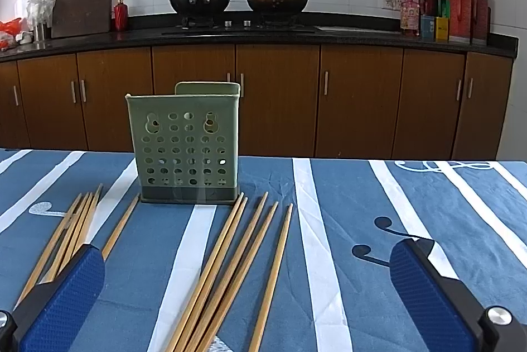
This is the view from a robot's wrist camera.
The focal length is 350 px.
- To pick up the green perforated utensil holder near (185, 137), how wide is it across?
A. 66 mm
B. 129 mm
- B. 129 mm
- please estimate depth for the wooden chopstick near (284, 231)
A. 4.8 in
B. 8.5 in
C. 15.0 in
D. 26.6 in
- C. 15.0 in
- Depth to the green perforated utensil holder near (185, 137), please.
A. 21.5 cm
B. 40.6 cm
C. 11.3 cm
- B. 40.6 cm
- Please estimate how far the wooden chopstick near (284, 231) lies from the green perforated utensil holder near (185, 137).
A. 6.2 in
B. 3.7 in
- A. 6.2 in
